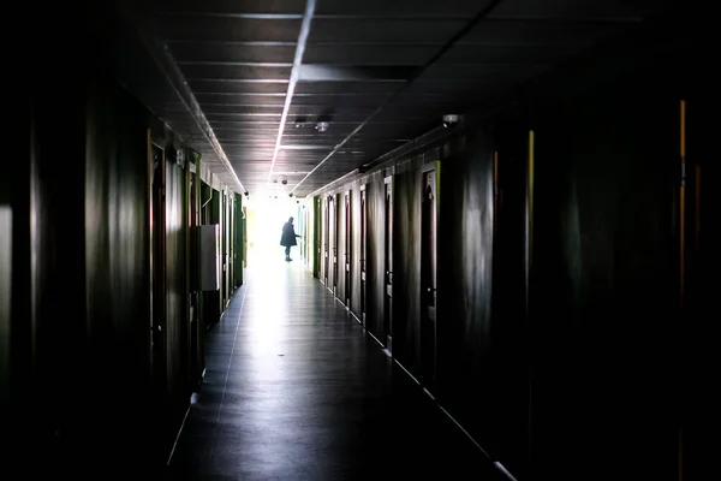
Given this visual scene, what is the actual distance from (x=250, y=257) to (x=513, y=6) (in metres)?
28.4

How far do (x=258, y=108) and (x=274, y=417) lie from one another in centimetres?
248

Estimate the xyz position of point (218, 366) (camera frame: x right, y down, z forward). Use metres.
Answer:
(-1.58, 1.39, 8.05)

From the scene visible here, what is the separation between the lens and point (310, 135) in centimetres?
750

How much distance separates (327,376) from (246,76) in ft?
12.6

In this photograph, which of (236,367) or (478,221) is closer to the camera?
(478,221)

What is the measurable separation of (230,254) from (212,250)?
8.30 m

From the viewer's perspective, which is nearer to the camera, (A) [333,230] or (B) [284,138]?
(B) [284,138]

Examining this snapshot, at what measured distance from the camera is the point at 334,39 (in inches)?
140

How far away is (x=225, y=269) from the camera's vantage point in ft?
44.0

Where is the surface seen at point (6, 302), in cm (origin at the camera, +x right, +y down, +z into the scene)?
(-121, 21, 250)

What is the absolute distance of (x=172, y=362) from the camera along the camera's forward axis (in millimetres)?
5445

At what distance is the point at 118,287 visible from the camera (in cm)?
356

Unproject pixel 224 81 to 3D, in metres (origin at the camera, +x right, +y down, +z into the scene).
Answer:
(-0.86, -1.00, 4.58)

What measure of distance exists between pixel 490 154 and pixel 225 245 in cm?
898

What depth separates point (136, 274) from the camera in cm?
406

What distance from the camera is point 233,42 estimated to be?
3.56m

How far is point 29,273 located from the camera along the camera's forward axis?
7.84 ft

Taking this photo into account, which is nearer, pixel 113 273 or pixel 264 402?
pixel 113 273

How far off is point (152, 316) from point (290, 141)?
3.82 metres

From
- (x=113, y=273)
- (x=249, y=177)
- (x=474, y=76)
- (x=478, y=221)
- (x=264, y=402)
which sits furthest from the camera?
(x=249, y=177)

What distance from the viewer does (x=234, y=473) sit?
4.60 m

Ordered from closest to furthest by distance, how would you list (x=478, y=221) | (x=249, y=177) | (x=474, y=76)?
(x=474, y=76), (x=478, y=221), (x=249, y=177)
